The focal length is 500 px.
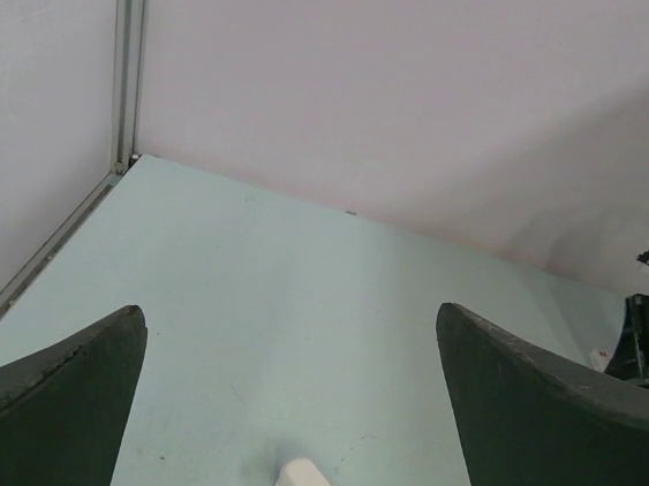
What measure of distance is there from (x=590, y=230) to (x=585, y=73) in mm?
251

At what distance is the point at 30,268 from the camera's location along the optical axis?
55.4 cm

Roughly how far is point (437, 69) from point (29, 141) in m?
0.501

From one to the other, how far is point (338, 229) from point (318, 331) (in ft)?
0.703

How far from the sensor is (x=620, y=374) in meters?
0.605

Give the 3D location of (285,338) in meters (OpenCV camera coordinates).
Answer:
(-0.044, 0.105, 0.543)

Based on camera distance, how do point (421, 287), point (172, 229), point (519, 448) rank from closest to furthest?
1. point (519, 448)
2. point (172, 229)
3. point (421, 287)

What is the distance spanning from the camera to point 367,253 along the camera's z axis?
0.716m

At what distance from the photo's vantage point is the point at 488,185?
29.81 inches

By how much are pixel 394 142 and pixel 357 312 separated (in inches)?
10.48

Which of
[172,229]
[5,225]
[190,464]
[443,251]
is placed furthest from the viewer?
[443,251]

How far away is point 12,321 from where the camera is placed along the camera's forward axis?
0.455 m

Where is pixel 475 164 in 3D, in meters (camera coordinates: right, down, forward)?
(0.220, -0.115, 0.740)

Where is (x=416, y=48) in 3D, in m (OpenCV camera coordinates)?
(0.119, -0.252, 0.655)

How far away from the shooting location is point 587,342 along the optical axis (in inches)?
27.54

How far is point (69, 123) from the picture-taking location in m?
0.576

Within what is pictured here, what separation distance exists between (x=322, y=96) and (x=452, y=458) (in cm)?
48.4

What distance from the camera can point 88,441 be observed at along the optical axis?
0.103 m

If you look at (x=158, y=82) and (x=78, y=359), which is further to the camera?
(x=158, y=82)

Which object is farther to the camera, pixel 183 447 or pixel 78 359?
pixel 183 447

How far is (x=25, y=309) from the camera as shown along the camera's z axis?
47.0 cm

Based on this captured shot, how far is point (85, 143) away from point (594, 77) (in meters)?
0.670

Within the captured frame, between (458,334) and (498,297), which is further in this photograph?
(498,297)
